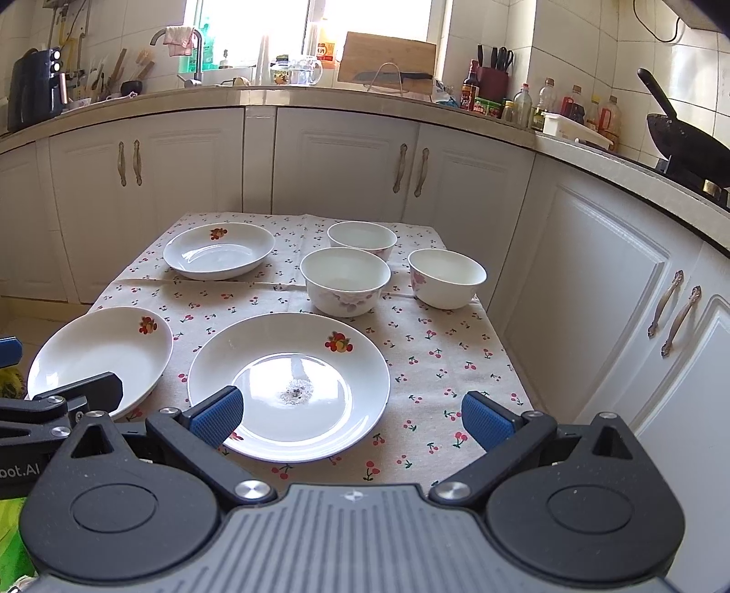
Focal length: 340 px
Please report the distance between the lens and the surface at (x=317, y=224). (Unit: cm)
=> Roughly 67.0 centimeters.
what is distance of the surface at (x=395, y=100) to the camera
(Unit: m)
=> Roughly 0.720 meters.
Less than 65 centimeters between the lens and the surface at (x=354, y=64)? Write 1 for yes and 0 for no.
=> 0
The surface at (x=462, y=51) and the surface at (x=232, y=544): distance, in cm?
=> Roughly 154.7 centimeters.
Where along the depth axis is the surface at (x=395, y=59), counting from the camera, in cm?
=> Roughly 101.1 centimeters.
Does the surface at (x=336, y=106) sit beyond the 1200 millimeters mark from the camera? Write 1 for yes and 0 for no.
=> 0
